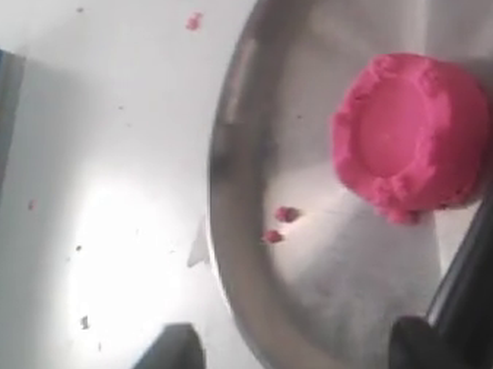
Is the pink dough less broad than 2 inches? no
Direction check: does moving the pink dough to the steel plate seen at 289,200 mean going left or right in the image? left
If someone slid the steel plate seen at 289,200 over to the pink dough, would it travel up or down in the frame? up
